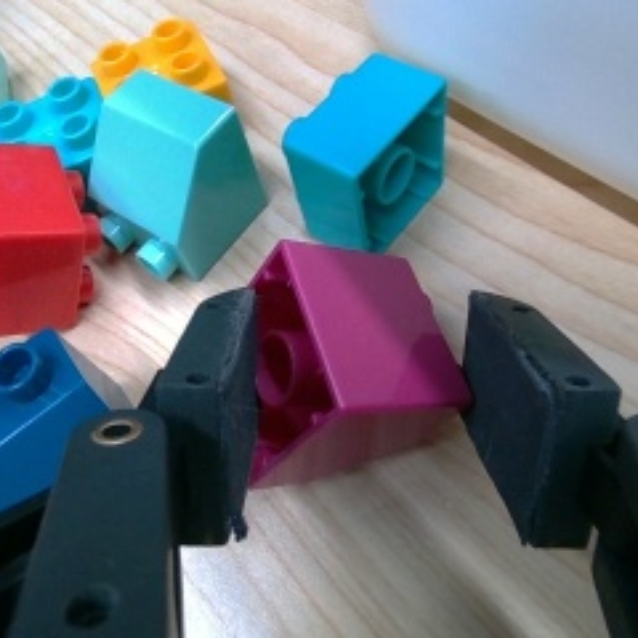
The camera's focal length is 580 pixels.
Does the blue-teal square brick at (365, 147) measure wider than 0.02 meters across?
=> Yes
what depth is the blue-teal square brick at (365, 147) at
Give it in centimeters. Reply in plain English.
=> Measured from the camera, the blue-teal square brick at (365, 147) is 11.2 centimeters away.
